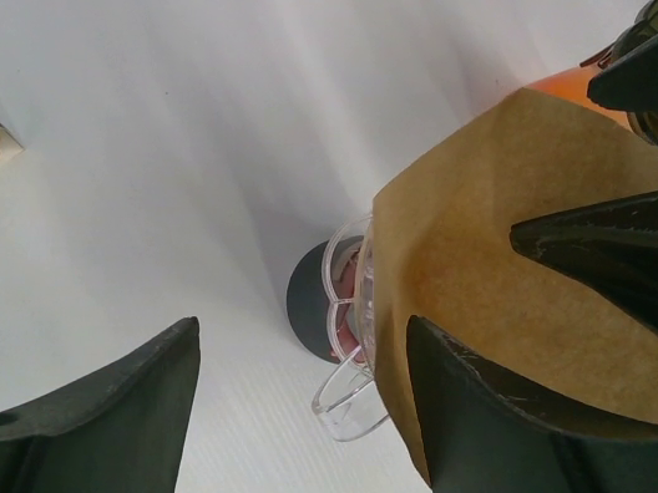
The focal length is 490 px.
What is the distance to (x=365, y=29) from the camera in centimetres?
38.0

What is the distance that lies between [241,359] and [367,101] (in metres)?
0.211

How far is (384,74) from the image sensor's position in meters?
0.379

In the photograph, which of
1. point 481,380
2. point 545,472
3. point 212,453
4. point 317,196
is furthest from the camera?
point 317,196

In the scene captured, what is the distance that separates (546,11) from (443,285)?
1.199 feet

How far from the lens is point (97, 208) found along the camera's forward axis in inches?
12.56

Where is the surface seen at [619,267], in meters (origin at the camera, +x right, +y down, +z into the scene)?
(0.081, 0.006, 0.138)

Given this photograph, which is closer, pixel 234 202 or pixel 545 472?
pixel 545 472

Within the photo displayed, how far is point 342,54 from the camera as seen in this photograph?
0.373 m

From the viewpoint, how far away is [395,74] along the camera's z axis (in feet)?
1.252

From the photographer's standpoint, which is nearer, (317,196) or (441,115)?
(317,196)

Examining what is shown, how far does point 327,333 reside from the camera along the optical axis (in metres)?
0.332

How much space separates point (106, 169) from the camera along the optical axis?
0.323 metres

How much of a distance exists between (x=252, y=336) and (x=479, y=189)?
222mm

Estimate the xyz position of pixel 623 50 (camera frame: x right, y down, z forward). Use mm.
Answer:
(155, -103, 266)

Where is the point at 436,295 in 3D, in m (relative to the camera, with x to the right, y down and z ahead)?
(0.035, 0.016, 0.158)

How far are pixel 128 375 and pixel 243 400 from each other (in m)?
0.245

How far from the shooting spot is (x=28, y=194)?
310 mm

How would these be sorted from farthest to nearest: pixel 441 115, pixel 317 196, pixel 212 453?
pixel 441 115 → pixel 317 196 → pixel 212 453

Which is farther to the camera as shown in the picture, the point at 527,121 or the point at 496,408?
the point at 527,121

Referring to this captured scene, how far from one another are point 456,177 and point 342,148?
0.226m

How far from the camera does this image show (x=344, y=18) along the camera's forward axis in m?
0.377

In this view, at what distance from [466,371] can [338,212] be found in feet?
0.866
